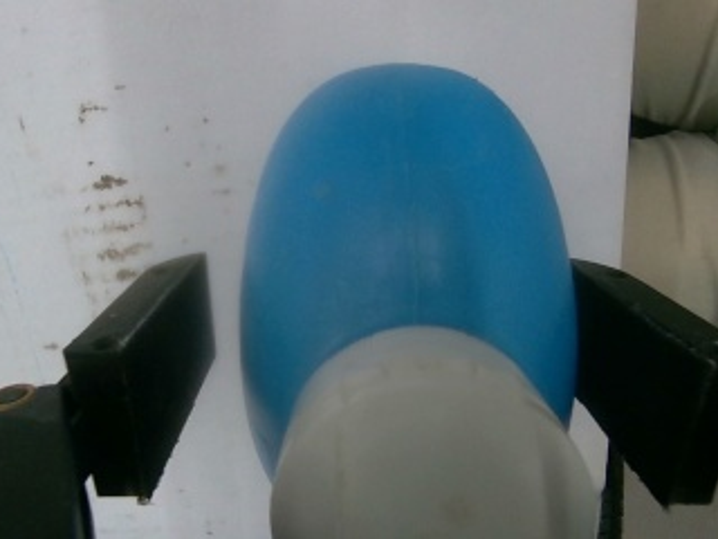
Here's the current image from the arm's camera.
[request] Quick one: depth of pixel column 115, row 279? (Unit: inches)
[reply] About 9.3 inches.
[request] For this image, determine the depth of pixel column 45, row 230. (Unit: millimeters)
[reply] About 230 millimeters.
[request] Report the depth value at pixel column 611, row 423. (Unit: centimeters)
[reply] About 8.9 centimeters.
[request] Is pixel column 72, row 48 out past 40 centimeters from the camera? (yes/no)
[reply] No.
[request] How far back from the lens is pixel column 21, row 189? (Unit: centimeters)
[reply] About 22.5 centimeters.
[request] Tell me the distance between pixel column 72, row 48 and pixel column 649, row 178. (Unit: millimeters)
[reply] About 350 millimeters.
